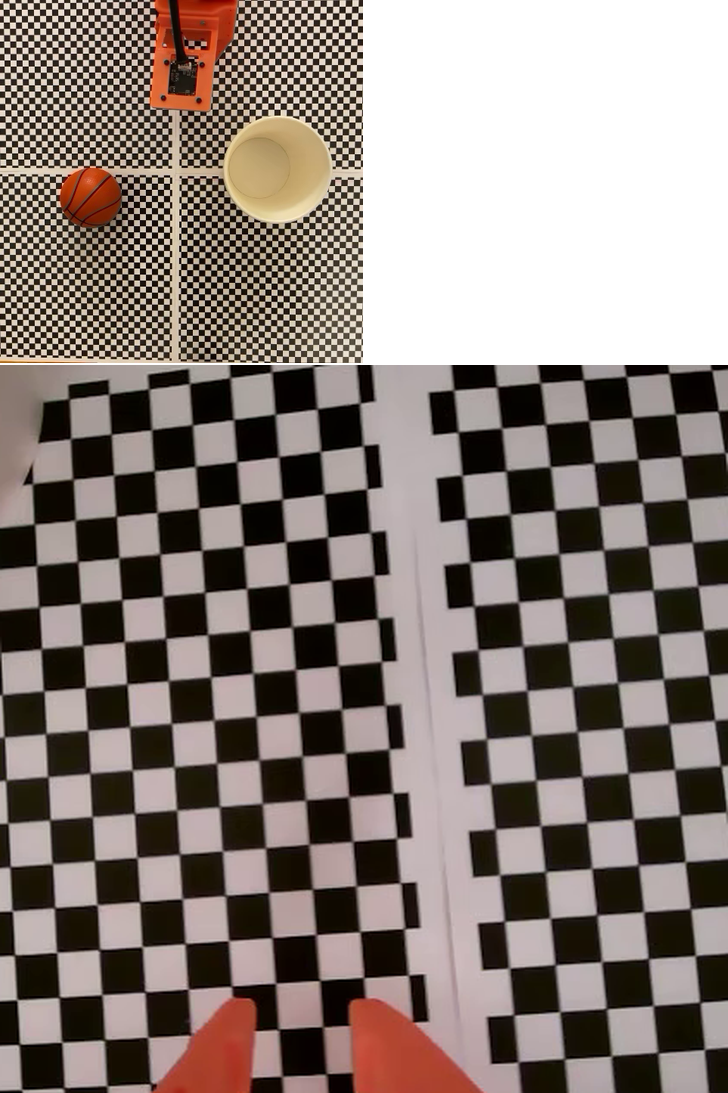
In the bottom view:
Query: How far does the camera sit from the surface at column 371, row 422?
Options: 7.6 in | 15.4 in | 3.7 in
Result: 3.7 in
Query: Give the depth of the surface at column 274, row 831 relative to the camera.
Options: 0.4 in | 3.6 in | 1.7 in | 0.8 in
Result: 3.6 in
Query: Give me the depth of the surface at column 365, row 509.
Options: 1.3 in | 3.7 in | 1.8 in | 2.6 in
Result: 3.7 in
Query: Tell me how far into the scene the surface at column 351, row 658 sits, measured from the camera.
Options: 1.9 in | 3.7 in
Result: 3.7 in
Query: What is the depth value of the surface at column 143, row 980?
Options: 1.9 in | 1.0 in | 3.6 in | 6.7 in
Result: 3.6 in
